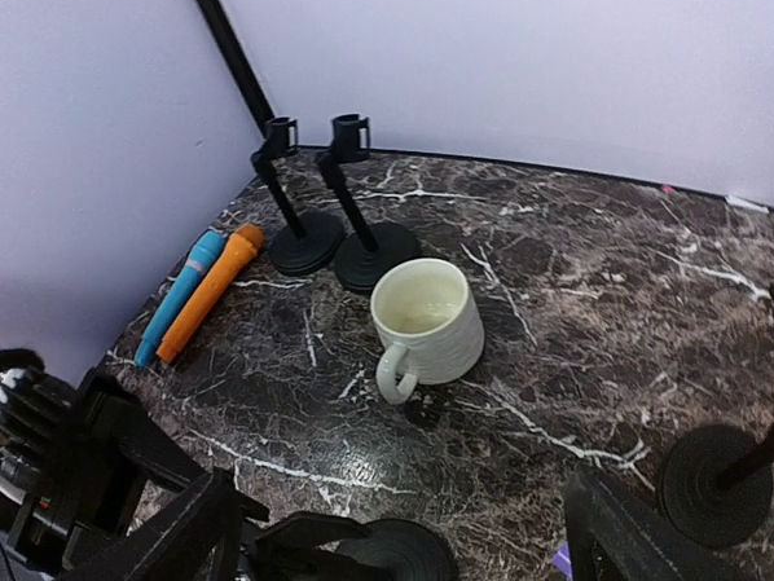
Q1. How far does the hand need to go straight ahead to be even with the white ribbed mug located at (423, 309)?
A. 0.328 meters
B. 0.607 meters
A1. A. 0.328 meters

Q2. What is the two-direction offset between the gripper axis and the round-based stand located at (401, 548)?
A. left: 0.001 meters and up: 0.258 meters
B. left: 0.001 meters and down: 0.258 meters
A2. B. left: 0.001 meters and down: 0.258 meters

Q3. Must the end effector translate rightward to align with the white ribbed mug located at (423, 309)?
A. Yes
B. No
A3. A. Yes

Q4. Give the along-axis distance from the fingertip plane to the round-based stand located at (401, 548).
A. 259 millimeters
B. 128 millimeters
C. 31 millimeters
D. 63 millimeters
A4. B. 128 millimeters

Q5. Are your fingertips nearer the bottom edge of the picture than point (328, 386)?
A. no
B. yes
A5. B. yes

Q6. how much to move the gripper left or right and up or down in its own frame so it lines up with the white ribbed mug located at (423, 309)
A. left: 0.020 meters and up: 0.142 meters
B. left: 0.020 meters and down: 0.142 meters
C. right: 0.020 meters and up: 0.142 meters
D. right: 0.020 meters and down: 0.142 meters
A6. D. right: 0.020 meters and down: 0.142 meters

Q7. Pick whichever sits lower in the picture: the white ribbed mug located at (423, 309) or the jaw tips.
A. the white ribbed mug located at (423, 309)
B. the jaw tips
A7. B. the jaw tips

